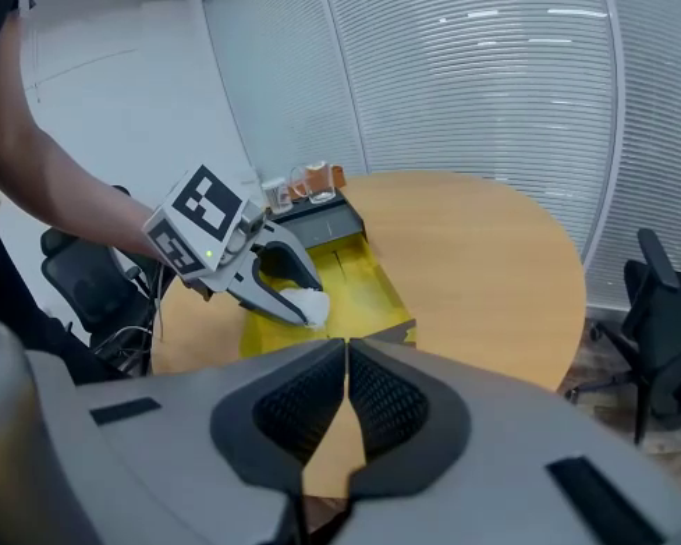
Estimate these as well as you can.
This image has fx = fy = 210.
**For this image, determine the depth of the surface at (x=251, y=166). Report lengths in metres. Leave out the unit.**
1.581

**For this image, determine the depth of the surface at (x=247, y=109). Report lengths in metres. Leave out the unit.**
1.200

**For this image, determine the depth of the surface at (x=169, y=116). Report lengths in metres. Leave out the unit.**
1.090

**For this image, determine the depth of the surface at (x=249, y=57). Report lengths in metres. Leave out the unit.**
0.895

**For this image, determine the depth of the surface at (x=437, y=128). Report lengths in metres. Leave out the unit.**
0.700

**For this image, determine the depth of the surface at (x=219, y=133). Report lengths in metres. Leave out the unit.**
1.356

